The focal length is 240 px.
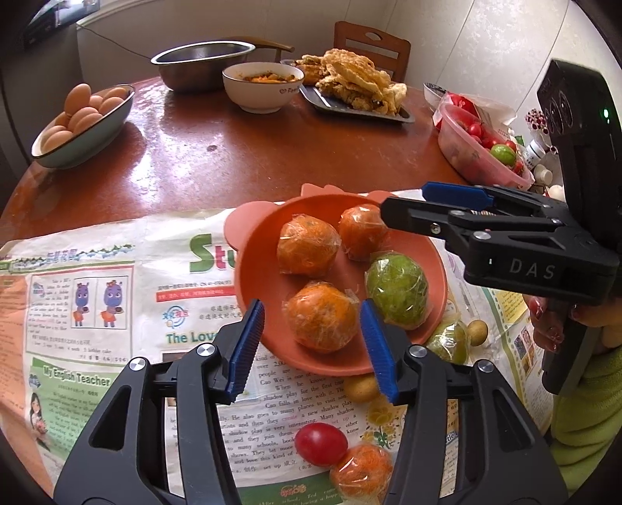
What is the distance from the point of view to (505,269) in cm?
7.0

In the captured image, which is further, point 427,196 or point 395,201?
point 427,196

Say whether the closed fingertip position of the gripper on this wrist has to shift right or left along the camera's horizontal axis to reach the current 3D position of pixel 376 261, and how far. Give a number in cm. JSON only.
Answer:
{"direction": "right", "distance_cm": 4.5}

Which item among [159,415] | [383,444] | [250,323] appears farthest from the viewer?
[383,444]

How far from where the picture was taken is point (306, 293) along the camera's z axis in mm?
135

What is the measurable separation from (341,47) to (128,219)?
1066 mm

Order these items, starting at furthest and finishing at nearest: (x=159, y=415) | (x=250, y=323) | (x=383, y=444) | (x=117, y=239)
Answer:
(x=117, y=239), (x=383, y=444), (x=250, y=323), (x=159, y=415)

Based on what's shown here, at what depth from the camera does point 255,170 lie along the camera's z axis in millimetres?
230

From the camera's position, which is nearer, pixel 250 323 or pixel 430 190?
pixel 250 323

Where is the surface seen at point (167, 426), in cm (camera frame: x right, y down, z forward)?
(-9.0, 11.2, 9.9)

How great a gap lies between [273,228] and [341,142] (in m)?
0.186

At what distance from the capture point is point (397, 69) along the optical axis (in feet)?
2.912

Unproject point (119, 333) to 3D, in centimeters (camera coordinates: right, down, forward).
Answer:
(-13.5, 6.0, 12.1)

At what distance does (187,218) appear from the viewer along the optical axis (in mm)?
176

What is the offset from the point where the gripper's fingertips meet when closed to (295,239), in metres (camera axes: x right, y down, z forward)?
(-0.009, -0.040, 0.018)

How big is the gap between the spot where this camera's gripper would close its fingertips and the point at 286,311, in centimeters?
1.4

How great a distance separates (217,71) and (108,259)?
0.313 meters

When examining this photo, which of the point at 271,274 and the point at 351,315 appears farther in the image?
the point at 271,274

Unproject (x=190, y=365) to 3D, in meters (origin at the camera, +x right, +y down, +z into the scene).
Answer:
(-0.040, 0.039, 0.066)

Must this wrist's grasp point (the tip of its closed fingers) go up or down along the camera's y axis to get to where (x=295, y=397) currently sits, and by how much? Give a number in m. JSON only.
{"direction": "down", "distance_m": 0.059}

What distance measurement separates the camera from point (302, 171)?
0.243 m

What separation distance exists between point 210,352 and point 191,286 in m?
0.092

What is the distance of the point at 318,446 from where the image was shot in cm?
9.8

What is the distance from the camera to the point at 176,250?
6.38 inches

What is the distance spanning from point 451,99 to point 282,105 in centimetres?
34.6

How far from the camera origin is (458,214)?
0.097 m

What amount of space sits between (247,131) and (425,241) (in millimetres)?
239
